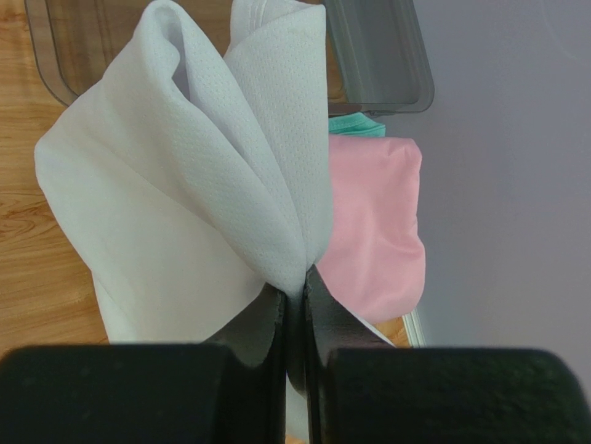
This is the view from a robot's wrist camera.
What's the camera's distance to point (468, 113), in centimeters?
Approximately 47.0 centimeters
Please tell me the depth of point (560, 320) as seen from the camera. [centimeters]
Approximately 43.6 centimeters
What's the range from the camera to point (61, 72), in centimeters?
Approximately 37.9 centimeters
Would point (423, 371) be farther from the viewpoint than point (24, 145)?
No
